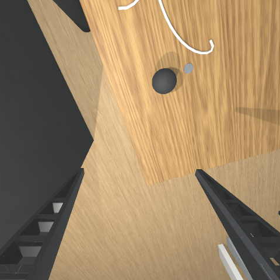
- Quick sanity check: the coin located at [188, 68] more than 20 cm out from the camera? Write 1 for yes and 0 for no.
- 1
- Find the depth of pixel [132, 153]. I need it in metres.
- 1.222 m.
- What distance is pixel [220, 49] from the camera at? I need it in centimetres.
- 36.9 cm.
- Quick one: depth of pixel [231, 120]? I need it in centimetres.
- 44.4 cm.
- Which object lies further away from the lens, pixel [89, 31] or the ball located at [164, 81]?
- Pixel [89, 31].
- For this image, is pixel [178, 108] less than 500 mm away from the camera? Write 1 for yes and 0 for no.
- 1
